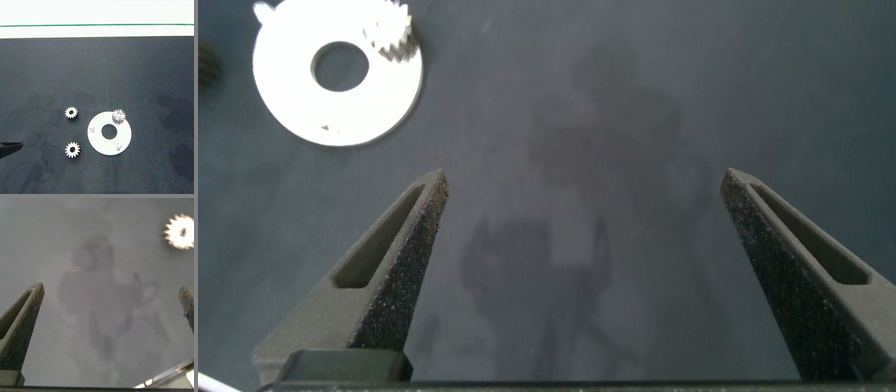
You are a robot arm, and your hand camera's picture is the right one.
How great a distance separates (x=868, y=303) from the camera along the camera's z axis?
0.235ft

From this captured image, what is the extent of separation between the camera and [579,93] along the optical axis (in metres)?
0.33

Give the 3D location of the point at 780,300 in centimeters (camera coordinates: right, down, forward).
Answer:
(6.0, 2.7, 9.2)

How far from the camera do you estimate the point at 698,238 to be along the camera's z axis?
32.9 cm

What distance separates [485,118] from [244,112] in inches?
8.17

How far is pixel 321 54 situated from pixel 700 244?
1.256 feet

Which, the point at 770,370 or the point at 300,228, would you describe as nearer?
the point at 300,228

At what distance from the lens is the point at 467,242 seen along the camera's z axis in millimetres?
313

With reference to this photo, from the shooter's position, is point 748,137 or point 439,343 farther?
point 748,137

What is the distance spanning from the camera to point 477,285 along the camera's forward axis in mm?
312

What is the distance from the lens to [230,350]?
0.966 ft

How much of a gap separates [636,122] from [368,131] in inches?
9.42

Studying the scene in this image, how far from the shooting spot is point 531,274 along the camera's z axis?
1.037ft

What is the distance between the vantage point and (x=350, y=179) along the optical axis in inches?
12.14

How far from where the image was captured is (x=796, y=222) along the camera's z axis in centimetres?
9.7

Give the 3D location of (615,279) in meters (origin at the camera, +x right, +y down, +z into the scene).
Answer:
(0.057, 0.075, 0.321)

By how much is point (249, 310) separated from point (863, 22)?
2.070 feet

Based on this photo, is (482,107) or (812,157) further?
(812,157)

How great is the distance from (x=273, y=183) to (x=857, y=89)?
1.816 ft

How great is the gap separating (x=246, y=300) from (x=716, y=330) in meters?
0.41

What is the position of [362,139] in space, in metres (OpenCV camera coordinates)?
(-0.163, -0.049, 0.304)
